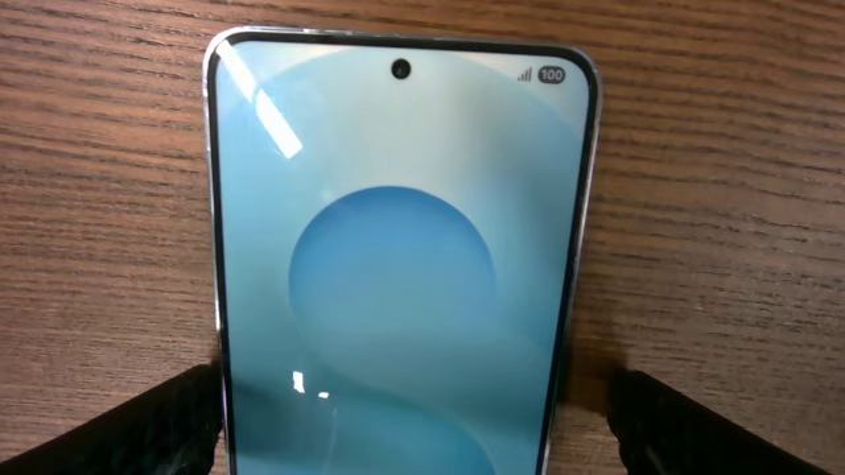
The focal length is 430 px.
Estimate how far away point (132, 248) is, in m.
0.091
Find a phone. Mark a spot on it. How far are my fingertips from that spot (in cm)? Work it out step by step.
Where the fingertips would meet: at (419, 390), depth ≈ 9.5 cm
Phone: at (403, 145), depth ≈ 8.0 cm
Ahead = object depth − fingertip depth = 8.0 − 9.5 = -1.5 cm
Right of the fingertips ≈ -0.3 cm
Down from the fingertips ≈ -5.1 cm
Straight-line distance = √(ahead² + right² + down²) = √((-1.5)² + (-0.3)² + (-5.1)²) = 5.3 cm
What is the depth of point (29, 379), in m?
0.098
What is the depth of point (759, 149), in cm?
8.6
